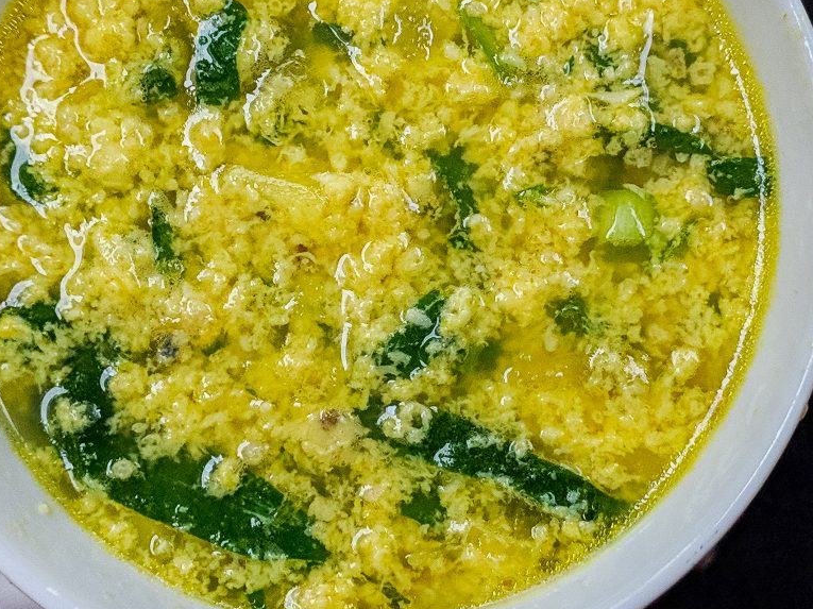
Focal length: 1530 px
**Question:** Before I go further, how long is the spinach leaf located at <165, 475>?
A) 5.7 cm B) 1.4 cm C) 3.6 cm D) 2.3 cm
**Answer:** C) 3.6 cm

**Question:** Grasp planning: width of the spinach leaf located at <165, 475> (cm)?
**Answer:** 0.8 cm

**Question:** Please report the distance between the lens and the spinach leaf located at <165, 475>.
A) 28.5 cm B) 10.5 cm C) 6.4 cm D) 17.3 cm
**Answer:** D) 17.3 cm

